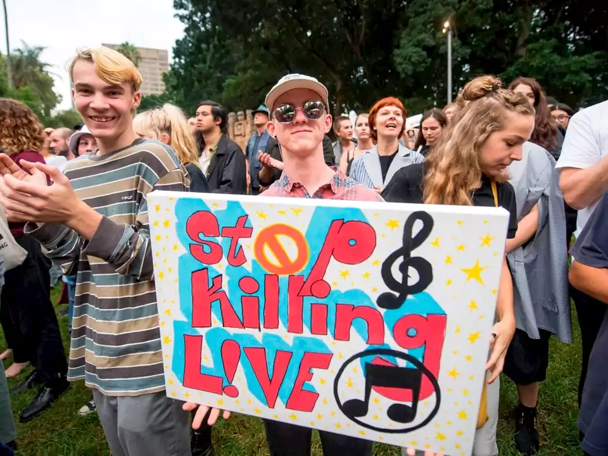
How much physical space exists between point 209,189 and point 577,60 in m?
18.0

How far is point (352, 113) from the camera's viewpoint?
7678 mm

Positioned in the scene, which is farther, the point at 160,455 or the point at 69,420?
the point at 69,420

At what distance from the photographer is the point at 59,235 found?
153 cm

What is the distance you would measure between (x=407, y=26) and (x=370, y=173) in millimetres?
18363

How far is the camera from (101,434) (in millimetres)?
2830

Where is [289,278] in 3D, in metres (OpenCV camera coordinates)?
(-0.04, 0.14, 1.20)

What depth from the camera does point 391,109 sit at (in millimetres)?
3379

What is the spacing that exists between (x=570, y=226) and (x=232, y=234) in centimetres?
297

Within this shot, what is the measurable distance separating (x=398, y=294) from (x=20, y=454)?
2.86m

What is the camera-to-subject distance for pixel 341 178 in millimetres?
1648

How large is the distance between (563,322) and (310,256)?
1681 mm

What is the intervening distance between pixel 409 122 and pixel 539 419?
6782 millimetres

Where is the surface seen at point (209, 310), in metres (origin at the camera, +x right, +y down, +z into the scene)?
(-0.28, 0.25, 1.29)

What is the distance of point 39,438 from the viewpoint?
9.33 ft

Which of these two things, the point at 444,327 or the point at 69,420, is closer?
the point at 444,327

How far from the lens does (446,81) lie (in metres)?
20.2

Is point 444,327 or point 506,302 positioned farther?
point 506,302

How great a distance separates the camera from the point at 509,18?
18290 mm

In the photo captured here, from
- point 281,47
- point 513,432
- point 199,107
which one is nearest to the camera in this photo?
point 513,432

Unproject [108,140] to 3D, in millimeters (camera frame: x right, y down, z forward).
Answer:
(-699, -311, 1521)

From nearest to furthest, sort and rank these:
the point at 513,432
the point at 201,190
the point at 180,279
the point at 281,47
the point at 180,279, the point at 513,432, the point at 201,190, the point at 281,47

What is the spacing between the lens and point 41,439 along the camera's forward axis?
283cm
